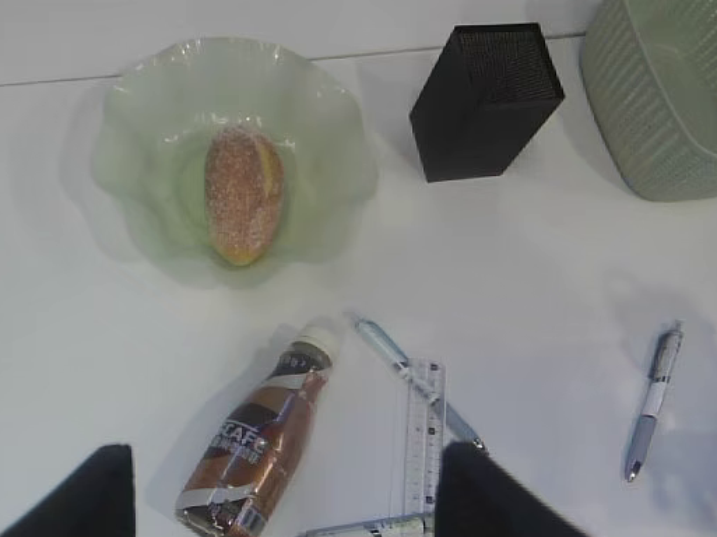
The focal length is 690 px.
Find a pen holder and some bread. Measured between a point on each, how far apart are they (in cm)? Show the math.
Pen holder: pixel (491, 92), depth ≈ 51.1 cm
Bread: pixel (242, 165), depth ≈ 51.0 cm
Difference across the image ≈ 19.1 cm
Depth difference = 51.1 − 51.0 = 0.1 cm
Distance = √(difference across the image² + depth difference²) = √(19.1² + 0.1²) = 19.1 cm
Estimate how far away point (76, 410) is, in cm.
49.6
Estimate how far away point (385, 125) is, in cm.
62.1
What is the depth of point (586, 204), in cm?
61.7
